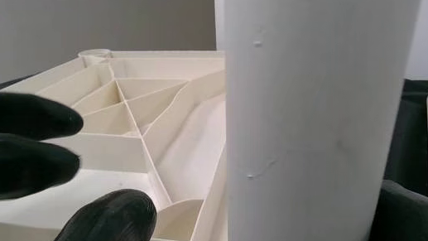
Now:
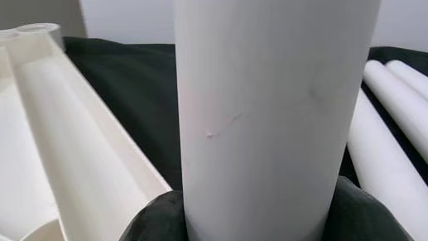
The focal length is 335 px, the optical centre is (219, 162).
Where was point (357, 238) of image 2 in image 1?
on the gripper
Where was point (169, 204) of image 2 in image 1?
on the gripper
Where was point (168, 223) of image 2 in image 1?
on the gripper
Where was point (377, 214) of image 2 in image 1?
on the gripper
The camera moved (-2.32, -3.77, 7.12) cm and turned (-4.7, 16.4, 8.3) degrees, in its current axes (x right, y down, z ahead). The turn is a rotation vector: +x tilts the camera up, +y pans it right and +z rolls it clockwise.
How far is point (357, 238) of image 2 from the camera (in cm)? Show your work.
Match in image 1: it moves with the camera, so can't triangulate
Depth by eye ≈ 6.6 cm
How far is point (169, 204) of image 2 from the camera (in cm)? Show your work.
Match in image 1: it moves with the camera, so can't triangulate
Depth by eye ≈ 7.5 cm
